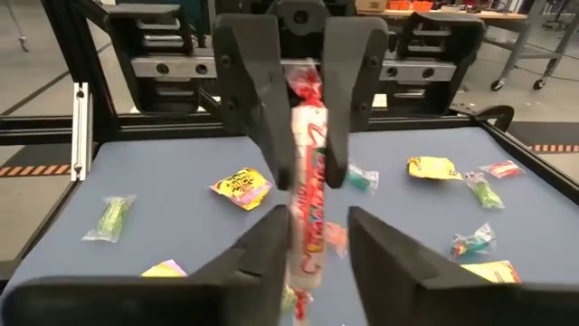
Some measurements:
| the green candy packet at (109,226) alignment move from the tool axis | 23 centimeters to the left, 14 centimeters down |
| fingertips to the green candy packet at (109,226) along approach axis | 20 centimeters |
